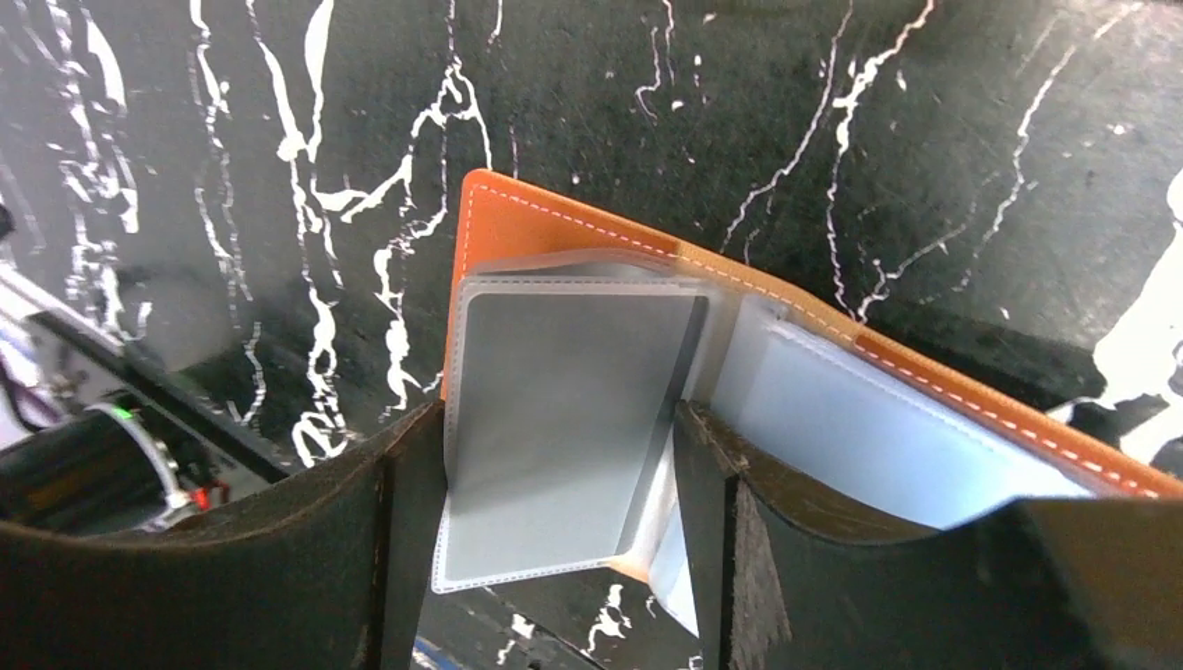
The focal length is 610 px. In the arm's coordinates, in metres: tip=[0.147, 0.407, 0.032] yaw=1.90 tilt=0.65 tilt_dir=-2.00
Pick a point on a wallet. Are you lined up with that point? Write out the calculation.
Wallet: at (610, 321)
Going straight down, the gripper lands at: (560, 412)
Error right in the picture ≈ 0.017 m
Error up in the picture ≈ 0.030 m
Picture right, in the arm's axes = (cos(yaw), sin(yaw)) = (cos(1.90), sin(1.90)) = (-0.323, 0.946)
Picture up, in the arm's axes = (-sin(yaw), cos(yaw)) = (-0.946, -0.323)
Move = error right * picture right + error up * picture up = 0.017 * (-0.323, 0.946) + 0.030 * (-0.946, -0.323) = (-0.034, 0.006) m
Goal = tip + move = (0.147, 0.407) + (-0.034, 0.006) = (0.113, 0.413) m
Length of the move = sqrt((-0.034)^2 + 0.006^2) = 0.035 m
Lined up (within 0.02 m)? 0.035 >= 0.02, so no
